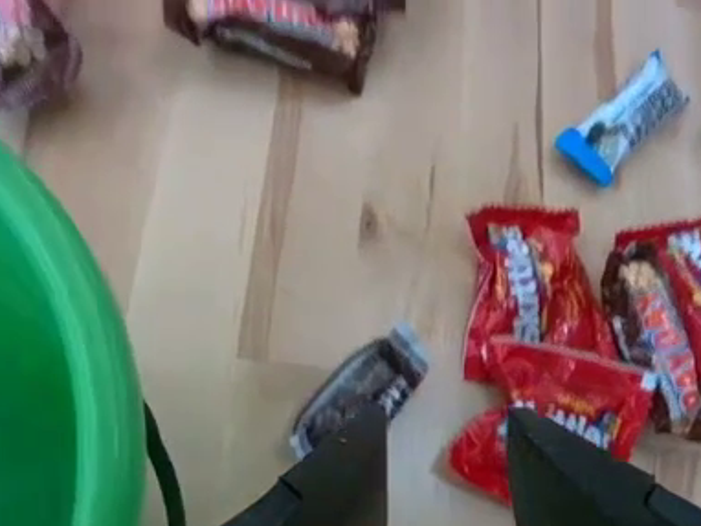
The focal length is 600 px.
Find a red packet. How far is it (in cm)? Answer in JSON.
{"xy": [534, 305], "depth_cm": 25.3}
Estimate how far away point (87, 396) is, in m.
0.096
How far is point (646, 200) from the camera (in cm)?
30.2
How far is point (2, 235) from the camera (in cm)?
11.2
